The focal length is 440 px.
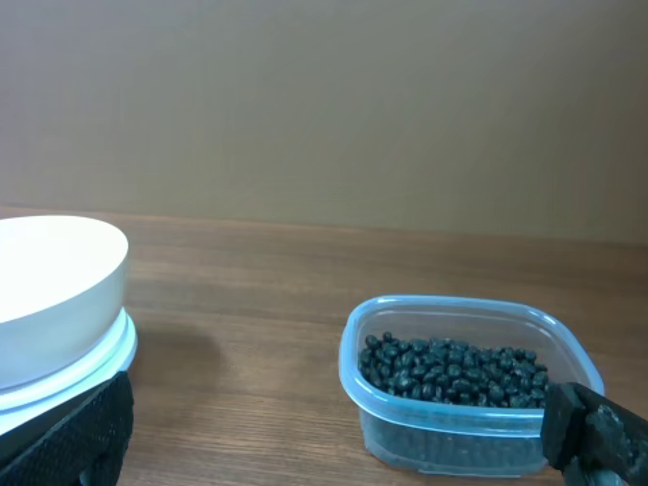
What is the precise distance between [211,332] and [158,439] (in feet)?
0.390

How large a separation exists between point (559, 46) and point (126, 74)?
0.541 metres

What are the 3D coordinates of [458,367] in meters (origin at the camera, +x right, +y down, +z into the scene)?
(0.089, 0.082, 0.284)

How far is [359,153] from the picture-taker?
588 mm

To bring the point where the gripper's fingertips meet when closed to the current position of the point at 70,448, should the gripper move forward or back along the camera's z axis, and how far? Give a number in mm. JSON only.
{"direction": "back", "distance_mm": 19}

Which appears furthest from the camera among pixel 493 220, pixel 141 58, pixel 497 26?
pixel 493 220

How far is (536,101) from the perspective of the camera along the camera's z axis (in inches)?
21.01

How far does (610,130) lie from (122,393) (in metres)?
0.630

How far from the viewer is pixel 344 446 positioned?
11.87 inches

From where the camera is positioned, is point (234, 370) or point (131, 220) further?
point (131, 220)

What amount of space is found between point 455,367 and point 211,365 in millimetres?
203

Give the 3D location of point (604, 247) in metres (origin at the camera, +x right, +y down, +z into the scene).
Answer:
(0.390, 0.007, 0.587)

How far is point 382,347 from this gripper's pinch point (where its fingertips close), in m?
0.237

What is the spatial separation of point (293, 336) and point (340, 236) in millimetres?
223

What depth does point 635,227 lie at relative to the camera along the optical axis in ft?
1.935

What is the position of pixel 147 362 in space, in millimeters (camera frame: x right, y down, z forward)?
(-147, 100, 374)

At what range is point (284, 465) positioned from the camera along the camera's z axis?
0.944ft

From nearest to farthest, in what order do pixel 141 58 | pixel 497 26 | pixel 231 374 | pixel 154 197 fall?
pixel 231 374 < pixel 497 26 < pixel 141 58 < pixel 154 197

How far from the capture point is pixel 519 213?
60.0 cm

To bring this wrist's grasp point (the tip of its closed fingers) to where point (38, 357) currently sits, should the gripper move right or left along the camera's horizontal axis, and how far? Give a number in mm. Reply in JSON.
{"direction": "left", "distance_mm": 183}

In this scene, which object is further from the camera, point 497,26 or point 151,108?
point 151,108

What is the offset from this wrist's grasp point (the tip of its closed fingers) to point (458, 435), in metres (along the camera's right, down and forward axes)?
(0.069, 0.071, 0.141)

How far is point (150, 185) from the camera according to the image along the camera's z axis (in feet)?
2.101

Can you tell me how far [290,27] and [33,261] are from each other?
0.375m

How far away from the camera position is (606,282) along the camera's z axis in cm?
50.2

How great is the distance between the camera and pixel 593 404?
0.261ft
